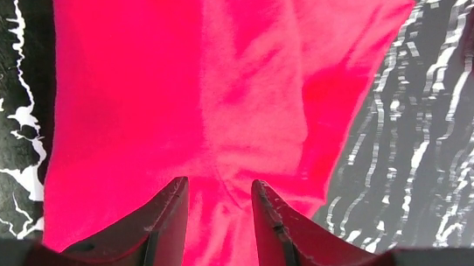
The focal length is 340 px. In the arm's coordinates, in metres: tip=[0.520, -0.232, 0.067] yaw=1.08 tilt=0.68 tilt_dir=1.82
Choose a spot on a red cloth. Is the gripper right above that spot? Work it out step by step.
Red cloth: at (221, 50)
Going straight down, the gripper lands at: (175, 144)
Offset right in the image ≈ 0.028 m
Offset up in the image ≈ 0.049 m
Image right, in the arm's axes = (cos(yaw), sin(yaw)) = (cos(1.08), sin(1.08)) = (0.471, 0.882)
Image up, in the arm's axes = (-sin(yaw), cos(yaw)) = (-0.882, 0.471)
Move = offset right × image right + offset up × image up = 0.028 × (0.471, 0.882) + 0.049 × (-0.882, 0.471) = (-0.030, 0.048) m
New position = tip + move = (0.520, -0.232) + (-0.030, 0.048) = (0.490, -0.184) m
Distance to move = √((-0.030)² + 0.048²) = 0.057 m
Lined up (within 0.02 m)? 0.057 ≥ 0.02, so no
